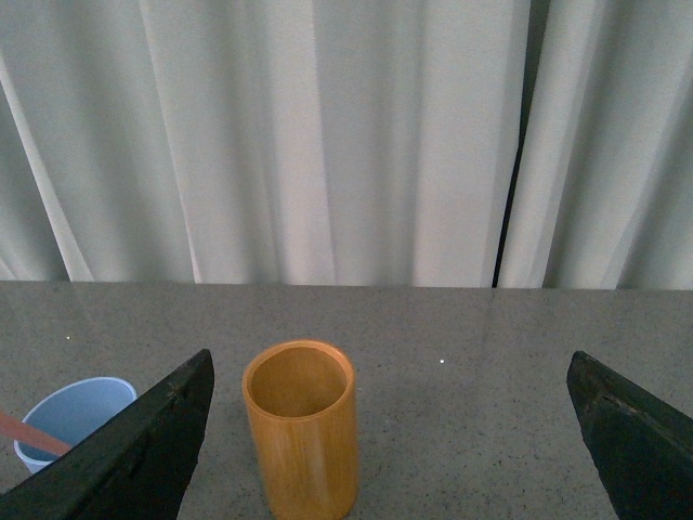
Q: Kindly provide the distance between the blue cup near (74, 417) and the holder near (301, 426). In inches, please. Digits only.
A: 7.7
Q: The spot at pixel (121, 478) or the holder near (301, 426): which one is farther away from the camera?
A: holder near (301, 426)
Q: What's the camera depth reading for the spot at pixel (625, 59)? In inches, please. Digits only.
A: 19.6
